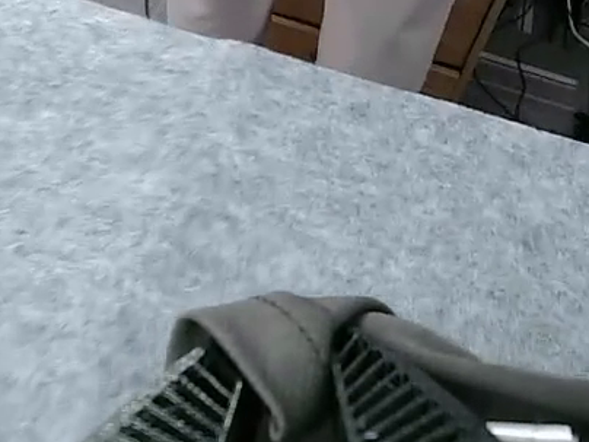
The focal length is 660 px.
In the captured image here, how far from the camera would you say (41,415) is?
0.767 feet

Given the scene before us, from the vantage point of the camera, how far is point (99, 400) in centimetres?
23.8

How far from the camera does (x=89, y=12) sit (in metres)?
0.340

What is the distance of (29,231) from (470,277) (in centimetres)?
17.9

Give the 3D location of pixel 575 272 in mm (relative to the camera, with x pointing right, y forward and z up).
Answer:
(117, 273, -21)

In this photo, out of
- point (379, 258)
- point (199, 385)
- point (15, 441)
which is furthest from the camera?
point (379, 258)

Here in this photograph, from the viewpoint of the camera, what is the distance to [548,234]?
0.927 ft

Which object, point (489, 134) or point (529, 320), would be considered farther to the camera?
point (489, 134)

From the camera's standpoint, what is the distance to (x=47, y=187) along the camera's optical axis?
28.4 centimetres

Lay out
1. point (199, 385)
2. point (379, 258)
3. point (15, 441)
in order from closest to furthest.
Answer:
point (199, 385) < point (15, 441) < point (379, 258)

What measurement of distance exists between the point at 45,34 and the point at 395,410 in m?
0.293

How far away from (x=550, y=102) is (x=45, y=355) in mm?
1052

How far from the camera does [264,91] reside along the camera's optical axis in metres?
0.318

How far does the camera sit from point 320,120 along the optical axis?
310 millimetres

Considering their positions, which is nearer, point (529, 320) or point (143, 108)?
point (529, 320)

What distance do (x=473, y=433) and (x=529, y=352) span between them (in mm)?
176

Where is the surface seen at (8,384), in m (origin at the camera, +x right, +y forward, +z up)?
(-0.100, 0.239, -0.057)

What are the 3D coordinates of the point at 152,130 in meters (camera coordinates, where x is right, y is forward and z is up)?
(-0.064, 0.302, 0.041)

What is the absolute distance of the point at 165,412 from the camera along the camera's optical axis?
99 millimetres

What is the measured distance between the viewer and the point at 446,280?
26.8cm

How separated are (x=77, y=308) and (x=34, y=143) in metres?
0.084

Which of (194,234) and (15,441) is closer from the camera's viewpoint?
(15,441)
